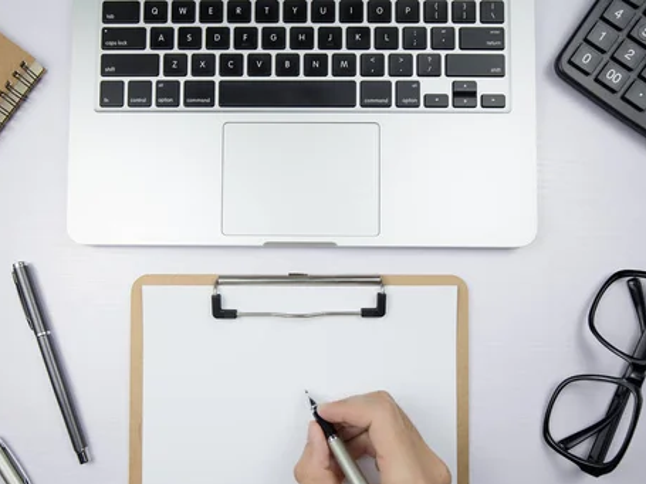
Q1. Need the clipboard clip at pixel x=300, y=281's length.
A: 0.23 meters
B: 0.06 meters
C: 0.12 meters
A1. C

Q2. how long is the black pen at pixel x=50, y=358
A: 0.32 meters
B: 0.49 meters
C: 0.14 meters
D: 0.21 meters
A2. C

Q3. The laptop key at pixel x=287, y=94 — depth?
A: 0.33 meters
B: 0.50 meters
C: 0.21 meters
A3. B

